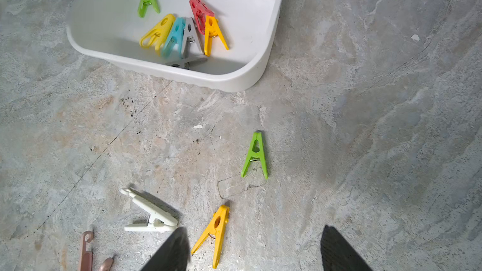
TCP to the pink clothespin located at 201,11 along tool axis:
0.25 meters
left/right shift for the pink clothespin located at 201,11:
left by 0.07 meters
the yellow clothespin located at 216,226 L/R of the jaws:
left
the green clothespin located at 256,147 forward distance from tips along the tool axis:
0.14 meters
claw tip to the white clothespin located at 161,222 distance:
0.18 meters
Image-frame vertical shift to point the fingers at the pink clothespin located at 201,11:
up
TCP to the yellow clothespin located at 216,226 along tool axis:
0.09 meters
